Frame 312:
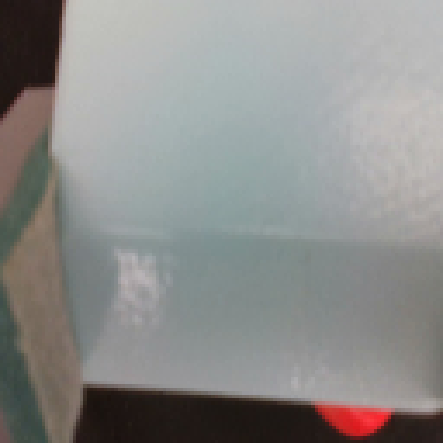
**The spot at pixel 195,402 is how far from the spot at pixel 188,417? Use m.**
0.008

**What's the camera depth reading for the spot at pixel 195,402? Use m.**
0.246

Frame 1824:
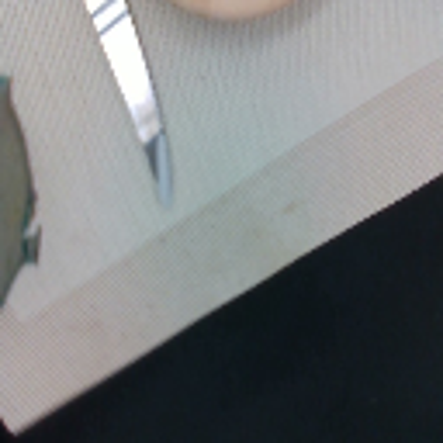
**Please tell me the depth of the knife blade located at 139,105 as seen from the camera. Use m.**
0.190

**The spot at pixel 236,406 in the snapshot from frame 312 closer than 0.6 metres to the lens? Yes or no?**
yes

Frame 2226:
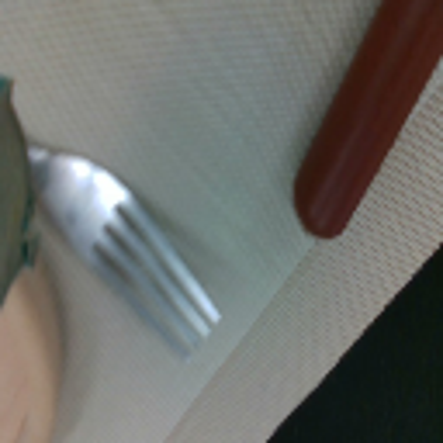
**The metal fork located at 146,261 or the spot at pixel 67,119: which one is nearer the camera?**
spot at pixel 67,119

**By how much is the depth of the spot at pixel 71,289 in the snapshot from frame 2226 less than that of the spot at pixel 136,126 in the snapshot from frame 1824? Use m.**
0.047

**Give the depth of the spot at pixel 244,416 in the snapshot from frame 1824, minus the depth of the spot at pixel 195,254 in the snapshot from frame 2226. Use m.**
0.102

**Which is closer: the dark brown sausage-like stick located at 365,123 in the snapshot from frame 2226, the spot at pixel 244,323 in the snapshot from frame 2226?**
dark brown sausage-like stick located at 365,123 in the snapshot from frame 2226

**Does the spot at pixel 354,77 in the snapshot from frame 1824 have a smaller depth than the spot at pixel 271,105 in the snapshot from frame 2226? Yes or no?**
no

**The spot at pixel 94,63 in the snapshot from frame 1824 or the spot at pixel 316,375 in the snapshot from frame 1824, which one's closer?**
spot at pixel 94,63 in the snapshot from frame 1824

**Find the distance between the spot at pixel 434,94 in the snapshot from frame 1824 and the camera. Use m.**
0.183

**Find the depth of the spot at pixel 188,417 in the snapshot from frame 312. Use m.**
0.248

